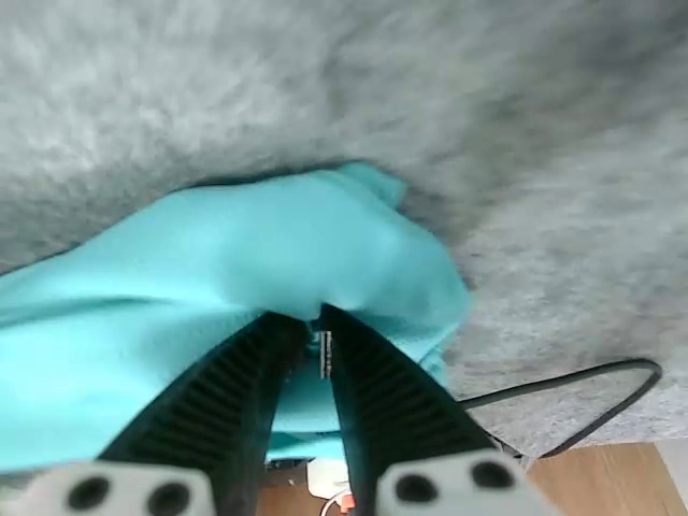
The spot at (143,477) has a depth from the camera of 0.07 m.
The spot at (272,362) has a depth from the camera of 0.11 m.
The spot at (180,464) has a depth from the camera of 0.08 m.
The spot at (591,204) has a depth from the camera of 0.12 m.
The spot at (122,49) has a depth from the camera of 0.08 m.
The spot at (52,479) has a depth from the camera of 0.07 m.
